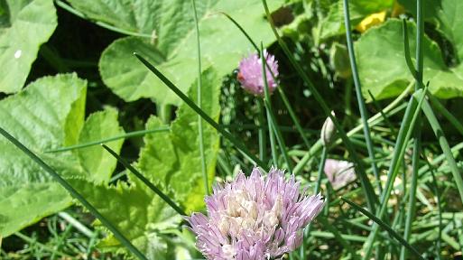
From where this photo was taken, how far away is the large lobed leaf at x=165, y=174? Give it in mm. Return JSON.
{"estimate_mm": 399}
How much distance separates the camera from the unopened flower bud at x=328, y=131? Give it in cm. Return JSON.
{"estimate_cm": 33.3}
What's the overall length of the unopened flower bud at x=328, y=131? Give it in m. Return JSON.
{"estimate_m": 0.012}
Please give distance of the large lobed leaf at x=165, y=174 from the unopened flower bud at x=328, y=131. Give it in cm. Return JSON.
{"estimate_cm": 9.3}
